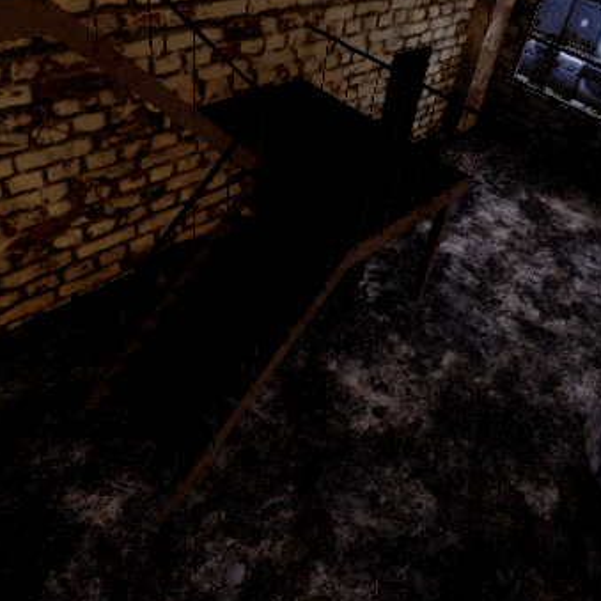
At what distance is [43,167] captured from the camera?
20.4 feet

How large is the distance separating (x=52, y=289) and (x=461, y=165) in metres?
7.40

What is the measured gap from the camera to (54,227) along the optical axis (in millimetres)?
6791

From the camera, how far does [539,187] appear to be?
10.7 m

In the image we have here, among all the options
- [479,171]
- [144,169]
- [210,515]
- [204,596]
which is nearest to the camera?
[204,596]

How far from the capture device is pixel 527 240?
9478 mm

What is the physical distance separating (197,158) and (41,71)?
2.35m

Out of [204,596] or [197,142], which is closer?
[204,596]

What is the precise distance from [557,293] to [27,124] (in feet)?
24.5

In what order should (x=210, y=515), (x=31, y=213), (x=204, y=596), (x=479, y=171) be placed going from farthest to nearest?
1. (x=479, y=171)
2. (x=31, y=213)
3. (x=210, y=515)
4. (x=204, y=596)

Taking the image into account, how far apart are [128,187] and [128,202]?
0.24 meters

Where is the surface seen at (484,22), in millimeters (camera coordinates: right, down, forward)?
(3558, -5405, 9960)

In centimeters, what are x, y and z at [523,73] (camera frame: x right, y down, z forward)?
(594, -605, 1375)

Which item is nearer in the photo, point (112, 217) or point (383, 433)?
point (383, 433)

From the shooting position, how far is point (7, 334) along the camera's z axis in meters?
7.26

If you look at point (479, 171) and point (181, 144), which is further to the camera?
point (479, 171)

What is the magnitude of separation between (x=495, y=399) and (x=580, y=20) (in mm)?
21220

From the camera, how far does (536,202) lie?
1034cm

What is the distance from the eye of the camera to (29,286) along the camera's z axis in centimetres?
709

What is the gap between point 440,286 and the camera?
27.8 feet

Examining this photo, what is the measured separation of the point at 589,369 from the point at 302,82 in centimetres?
571

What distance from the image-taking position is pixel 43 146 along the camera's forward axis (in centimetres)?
605

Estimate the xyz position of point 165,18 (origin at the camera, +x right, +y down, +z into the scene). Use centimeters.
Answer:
(-144, -305, 597)
